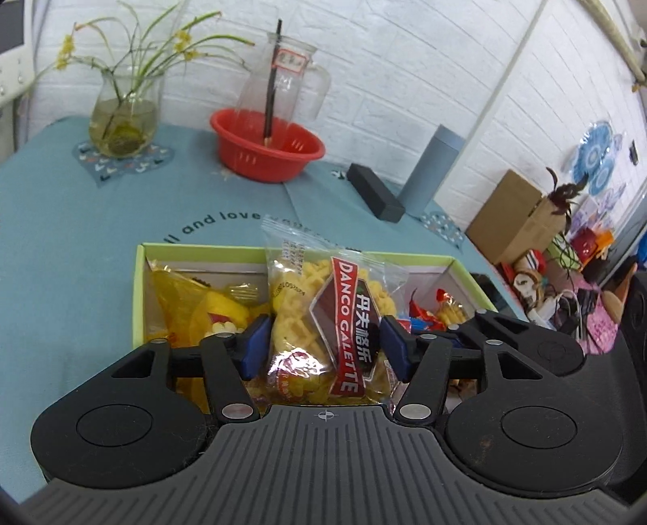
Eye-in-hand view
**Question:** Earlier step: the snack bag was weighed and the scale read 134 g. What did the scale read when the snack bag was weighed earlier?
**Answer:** The scale read 134 g.

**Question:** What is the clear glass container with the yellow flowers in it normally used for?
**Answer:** It is normally used as a vase for holding flowers or plant stems in water.

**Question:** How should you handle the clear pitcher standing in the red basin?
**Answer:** Grip it gently and keep it upright, since it could crack or break if squeezed hard or knocked over.

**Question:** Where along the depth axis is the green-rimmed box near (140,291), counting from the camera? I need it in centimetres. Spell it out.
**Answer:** thirteen centimetres

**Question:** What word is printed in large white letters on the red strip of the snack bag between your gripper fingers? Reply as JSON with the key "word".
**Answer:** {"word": "DANKE"}

